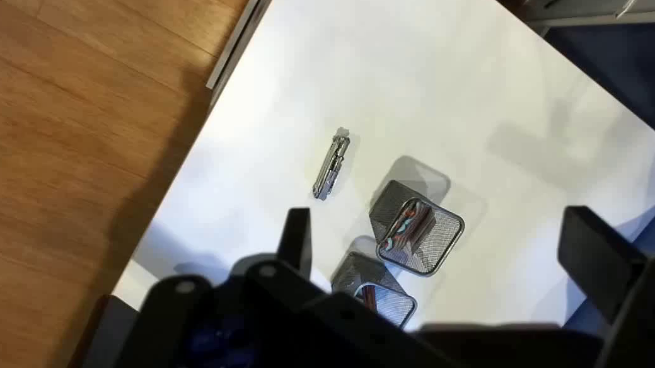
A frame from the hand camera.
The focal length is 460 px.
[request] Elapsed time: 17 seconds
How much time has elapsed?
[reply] 17 seconds
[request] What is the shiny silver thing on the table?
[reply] It looks like a folded metal multi-tool.
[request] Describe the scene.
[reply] A white table stands over a wooden floor, seen from above. On it are dark wire-mesh holders with items inside and a silvery metal object that looks like a folded multi-tool. Black gripper parts show along the bottom and right of the view.
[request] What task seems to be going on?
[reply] Possibly sorting items into mesh holders
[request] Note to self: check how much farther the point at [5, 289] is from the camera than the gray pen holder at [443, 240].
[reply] 856 mm.
